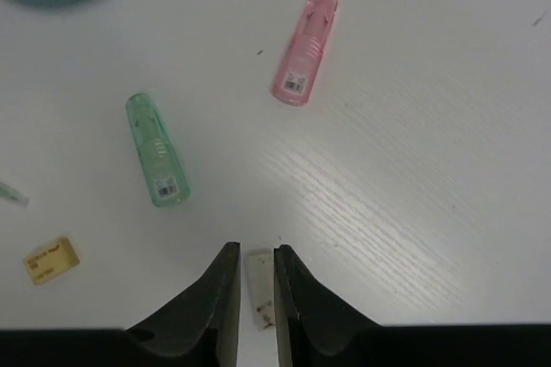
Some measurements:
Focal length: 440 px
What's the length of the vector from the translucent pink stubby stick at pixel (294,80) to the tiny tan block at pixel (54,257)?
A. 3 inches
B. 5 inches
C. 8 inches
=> C
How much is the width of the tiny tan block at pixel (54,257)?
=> 1 inch.
